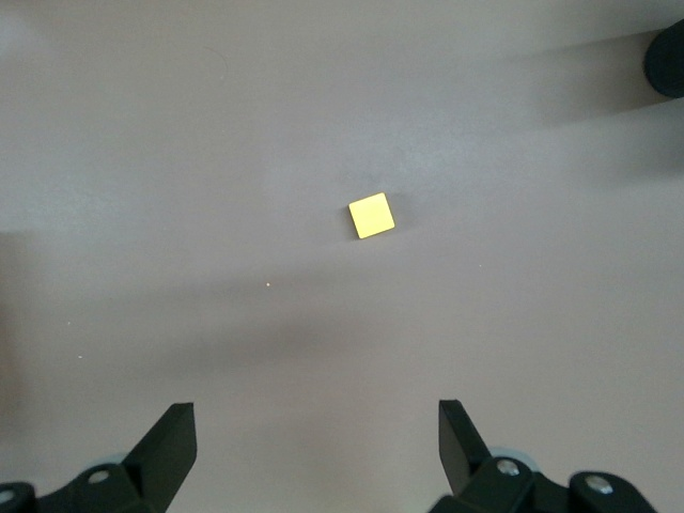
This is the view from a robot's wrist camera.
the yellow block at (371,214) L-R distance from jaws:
49 millimeters right
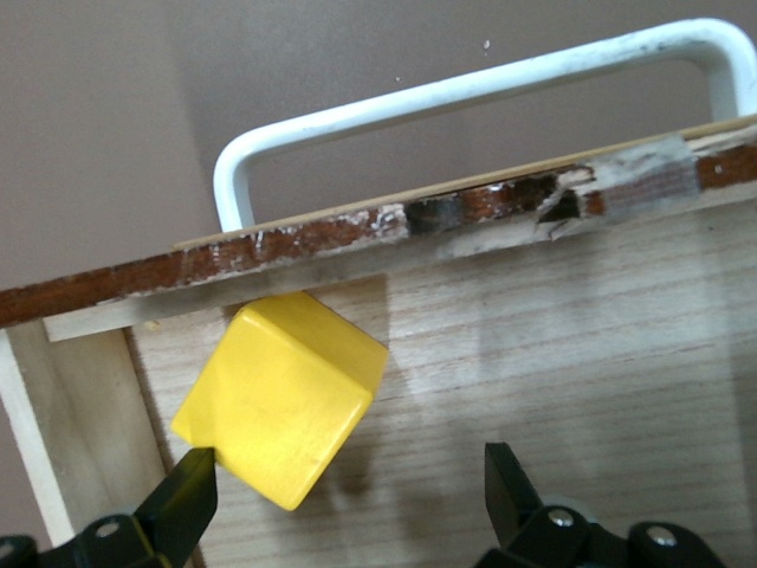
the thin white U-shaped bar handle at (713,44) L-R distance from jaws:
103 millimeters right
